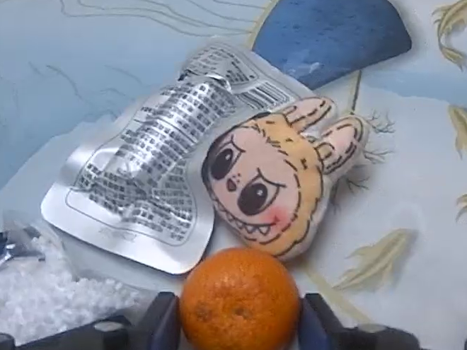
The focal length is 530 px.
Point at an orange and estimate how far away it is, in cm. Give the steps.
Location: (239, 304)
Edge pixels: (186, 335), (293, 282)
Size in pixels = sqrt((293 - 186)^2 + (335 - 282)^2) = 119 px
Real size: about 3.2 cm
Depth = focal length * real size / size in pixels = 530 * 3.2 / 119 = 14.3 cm
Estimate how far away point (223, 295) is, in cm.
13.5
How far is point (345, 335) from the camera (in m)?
0.105
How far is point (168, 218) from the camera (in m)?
0.193
